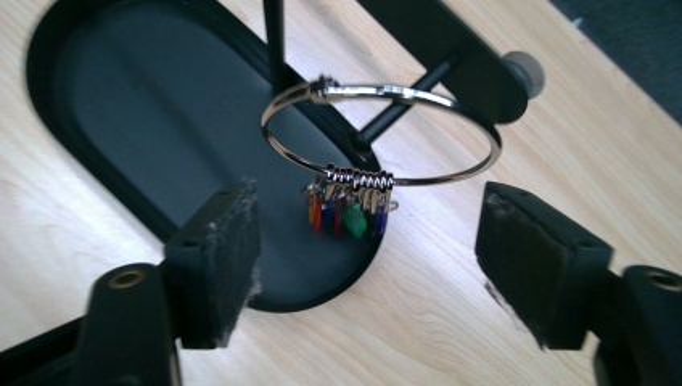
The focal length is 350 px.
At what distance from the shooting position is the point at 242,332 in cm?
26.4

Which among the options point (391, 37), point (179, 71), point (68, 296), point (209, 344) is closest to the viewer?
point (209, 344)

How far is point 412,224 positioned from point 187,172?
0.616ft

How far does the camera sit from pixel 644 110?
0.352m

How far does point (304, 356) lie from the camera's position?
26.7cm

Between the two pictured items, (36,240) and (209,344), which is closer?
(209,344)

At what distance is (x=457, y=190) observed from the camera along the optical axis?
30.8 centimetres

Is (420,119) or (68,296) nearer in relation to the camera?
(68,296)

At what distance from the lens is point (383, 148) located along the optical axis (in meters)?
0.304

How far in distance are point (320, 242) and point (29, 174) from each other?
0.223 meters

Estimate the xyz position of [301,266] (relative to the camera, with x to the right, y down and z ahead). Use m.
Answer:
(-0.031, 0.058, 0.278)

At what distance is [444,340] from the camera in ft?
0.931

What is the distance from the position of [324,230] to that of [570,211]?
0.230 metres

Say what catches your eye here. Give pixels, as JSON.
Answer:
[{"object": "silver bangle", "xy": [449, 172]}]

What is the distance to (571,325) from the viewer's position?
2.80 inches

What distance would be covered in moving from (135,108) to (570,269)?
0.305 metres

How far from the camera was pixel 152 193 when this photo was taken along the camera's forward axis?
268 mm

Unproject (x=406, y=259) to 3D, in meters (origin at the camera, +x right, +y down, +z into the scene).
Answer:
(0.055, 0.056, 0.290)
